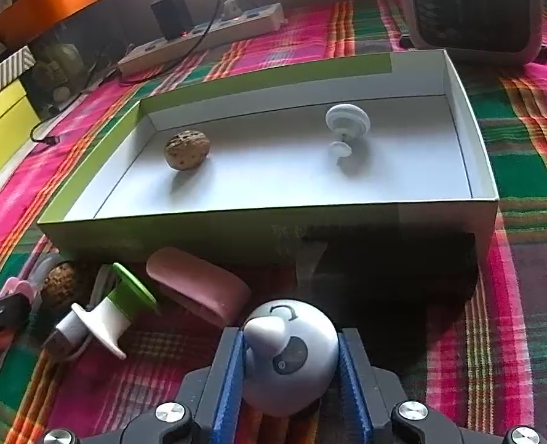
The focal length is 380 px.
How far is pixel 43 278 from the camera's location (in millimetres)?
195

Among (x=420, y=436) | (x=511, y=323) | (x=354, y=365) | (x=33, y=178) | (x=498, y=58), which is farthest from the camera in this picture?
(x=33, y=178)

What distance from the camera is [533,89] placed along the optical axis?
0.212m

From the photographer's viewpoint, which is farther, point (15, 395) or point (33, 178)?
point (33, 178)

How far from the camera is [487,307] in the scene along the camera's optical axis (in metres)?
0.126

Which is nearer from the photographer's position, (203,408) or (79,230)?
(203,408)

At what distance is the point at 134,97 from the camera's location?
423mm

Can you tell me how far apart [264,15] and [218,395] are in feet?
1.562

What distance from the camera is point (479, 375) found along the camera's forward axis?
0.359 ft

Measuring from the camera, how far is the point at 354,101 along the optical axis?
25.3 cm

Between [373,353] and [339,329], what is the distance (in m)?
0.017

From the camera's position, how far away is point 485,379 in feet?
0.352

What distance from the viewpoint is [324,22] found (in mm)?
436

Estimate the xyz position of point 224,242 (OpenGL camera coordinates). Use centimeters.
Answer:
(-2.1, -0.9, -16.2)

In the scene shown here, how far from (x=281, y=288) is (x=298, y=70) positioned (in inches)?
6.36

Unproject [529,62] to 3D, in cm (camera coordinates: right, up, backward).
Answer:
(20.4, 13.3, -23.5)

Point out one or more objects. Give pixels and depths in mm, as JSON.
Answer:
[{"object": "open green-sided box", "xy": [264, 226], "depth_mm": 148}, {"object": "pink soap-like block", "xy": [200, 291], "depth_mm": 146}, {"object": "brown walnut-like ball", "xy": [186, 149], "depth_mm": 235}, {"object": "round white panda-face toy", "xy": [289, 364], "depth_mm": 110}, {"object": "white suction hook", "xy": [346, 125], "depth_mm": 208}]

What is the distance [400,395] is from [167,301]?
12.5cm
